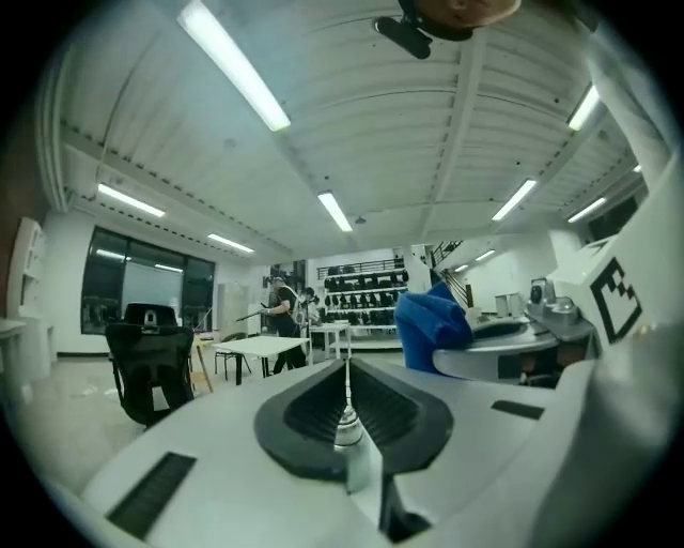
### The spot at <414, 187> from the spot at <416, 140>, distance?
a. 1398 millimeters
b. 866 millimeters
b

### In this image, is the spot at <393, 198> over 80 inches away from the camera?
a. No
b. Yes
b

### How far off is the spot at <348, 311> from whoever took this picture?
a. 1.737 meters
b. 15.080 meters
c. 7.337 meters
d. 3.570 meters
d

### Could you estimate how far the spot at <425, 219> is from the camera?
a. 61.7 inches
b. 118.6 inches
b

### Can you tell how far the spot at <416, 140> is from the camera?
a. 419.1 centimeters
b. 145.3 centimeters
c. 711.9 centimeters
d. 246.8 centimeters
b

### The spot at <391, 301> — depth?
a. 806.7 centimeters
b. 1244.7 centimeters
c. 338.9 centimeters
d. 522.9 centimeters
c

